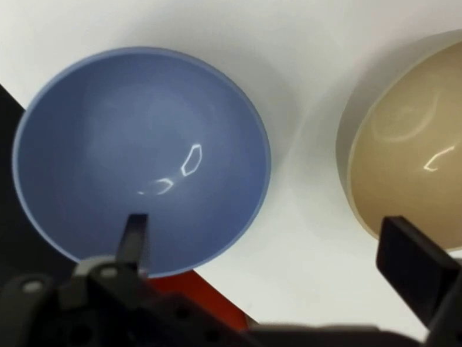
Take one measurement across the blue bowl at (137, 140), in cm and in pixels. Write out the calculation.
Actual size ≈ 14.9 cm
Opposite edges: (16, 133), (268, 186)
Apparent size = √((268 − 16)² + (186 − 133)²) = 258 px
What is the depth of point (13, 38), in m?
0.285
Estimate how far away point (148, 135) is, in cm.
31.3
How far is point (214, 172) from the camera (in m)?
0.310
